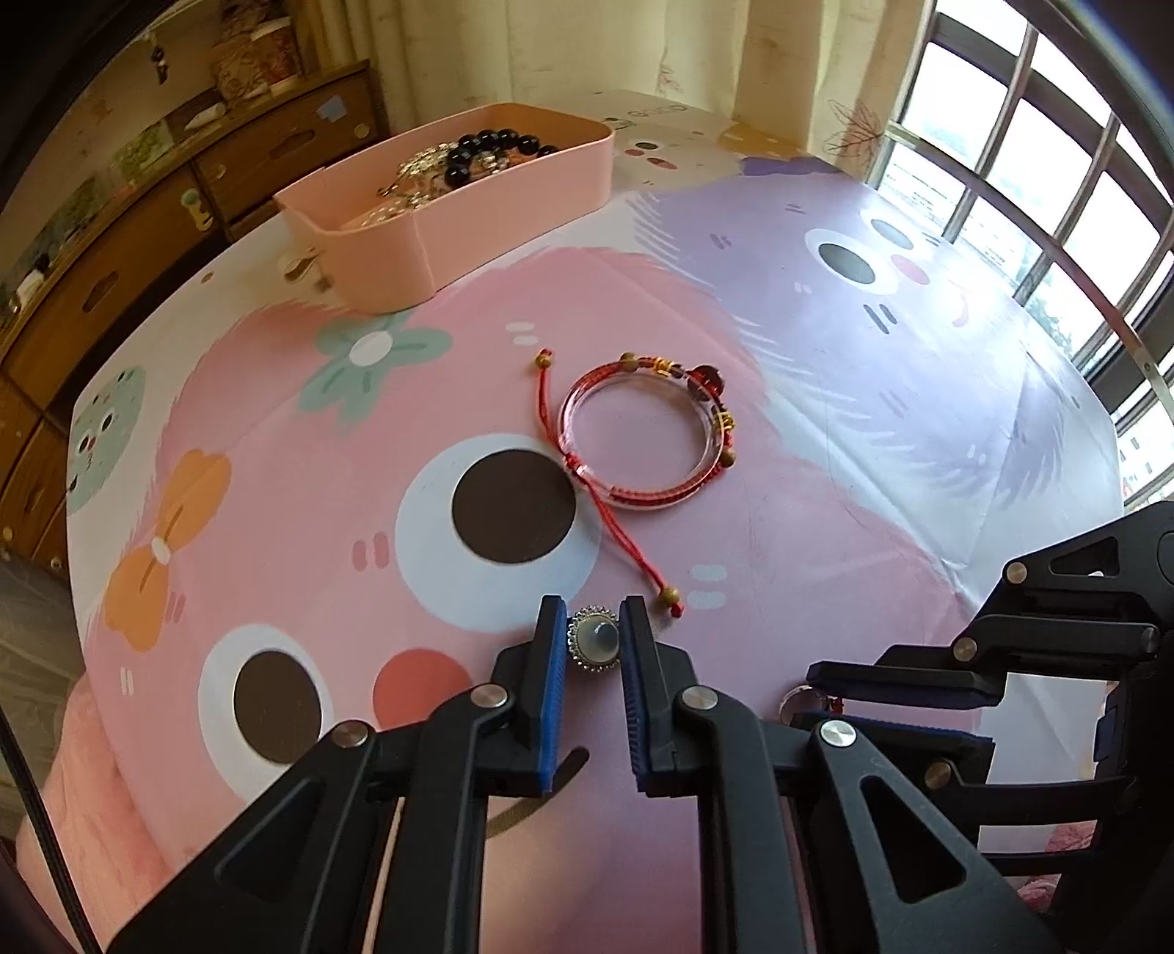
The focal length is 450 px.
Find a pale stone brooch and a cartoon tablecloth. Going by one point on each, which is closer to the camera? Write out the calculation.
Pale stone brooch: at (596, 644), depth: about 12.2 cm
Cartoon tablecloth: at (844, 455), depth: about 15.7 cm
Comparison: 12.2 < 15.7
Answer: pale stone brooch
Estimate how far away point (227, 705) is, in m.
0.113
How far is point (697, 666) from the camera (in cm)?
12.6
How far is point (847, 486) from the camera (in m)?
0.151
